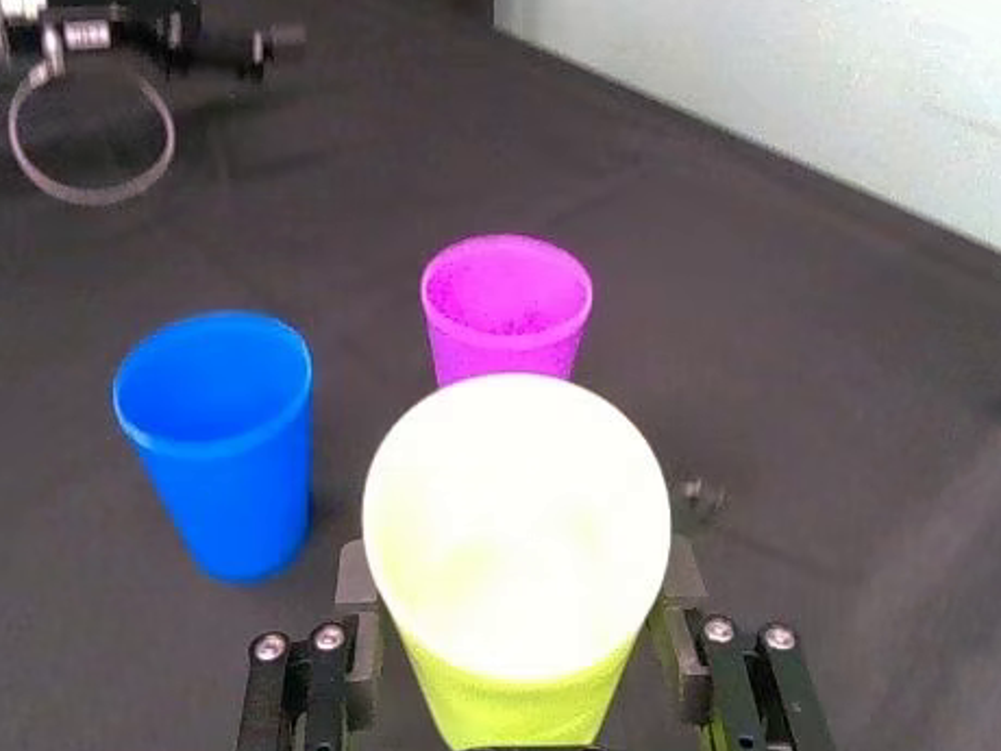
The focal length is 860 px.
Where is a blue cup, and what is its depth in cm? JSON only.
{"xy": [214, 392], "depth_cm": 31.4}
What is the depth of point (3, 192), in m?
0.524
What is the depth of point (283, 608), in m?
0.304
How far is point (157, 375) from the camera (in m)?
0.296
